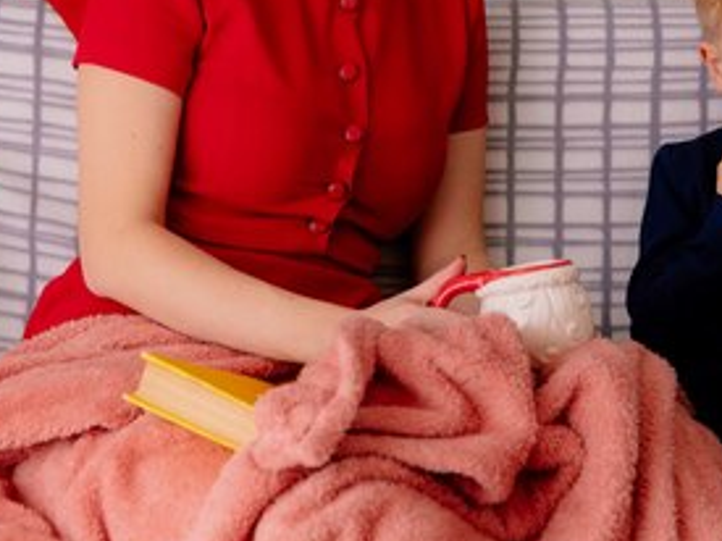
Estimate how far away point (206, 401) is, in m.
1.701
